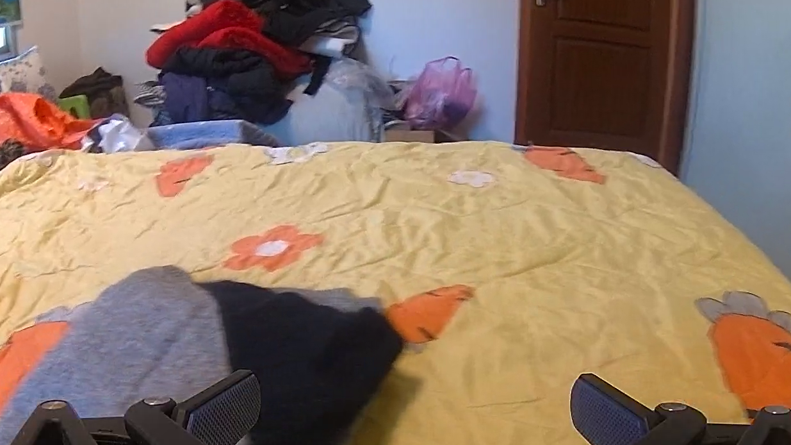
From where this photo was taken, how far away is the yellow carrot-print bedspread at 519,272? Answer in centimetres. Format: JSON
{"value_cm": 41.2}

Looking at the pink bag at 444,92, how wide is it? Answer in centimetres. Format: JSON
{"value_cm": 28.0}

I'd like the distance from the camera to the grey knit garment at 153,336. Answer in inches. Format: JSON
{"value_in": 10.0}

